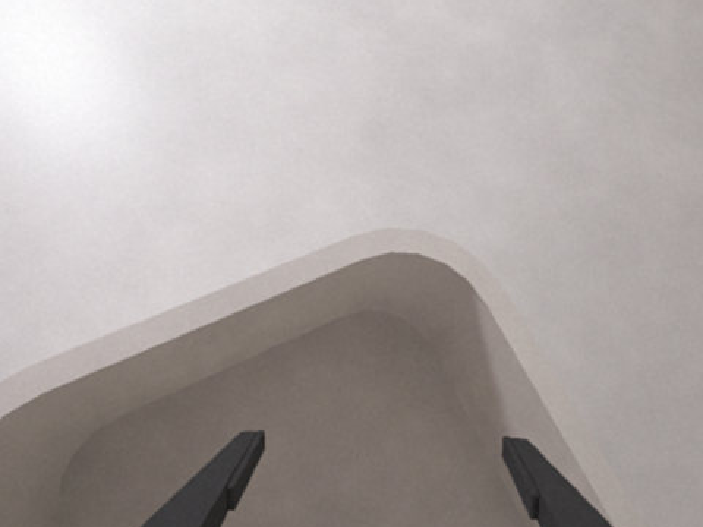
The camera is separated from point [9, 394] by 131mm.
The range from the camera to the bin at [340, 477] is 190mm.
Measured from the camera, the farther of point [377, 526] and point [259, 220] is point [259, 220].
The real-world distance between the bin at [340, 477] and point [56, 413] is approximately 95mm.
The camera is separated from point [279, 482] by 187mm.
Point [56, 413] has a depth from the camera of 149mm.
